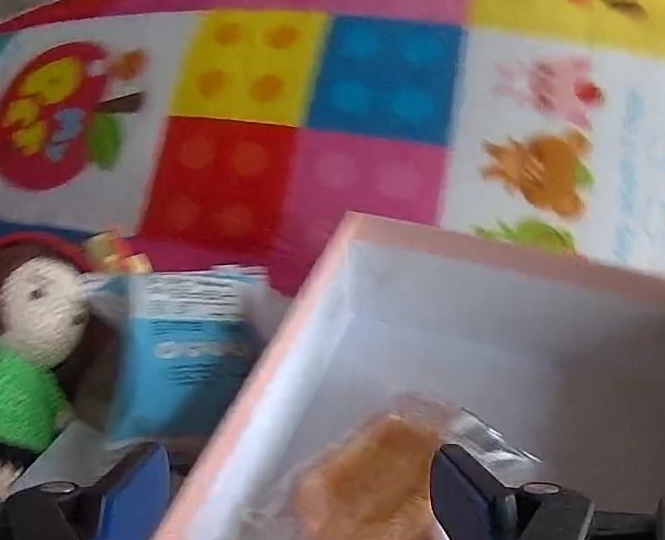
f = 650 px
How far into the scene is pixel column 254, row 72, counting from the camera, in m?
0.440 m

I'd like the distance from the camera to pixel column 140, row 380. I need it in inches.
10.3 in

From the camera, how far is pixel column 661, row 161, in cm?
37.8 cm

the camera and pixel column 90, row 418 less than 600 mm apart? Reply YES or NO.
YES

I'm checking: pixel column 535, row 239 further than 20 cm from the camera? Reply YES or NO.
YES

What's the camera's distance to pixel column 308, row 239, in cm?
40.8 cm

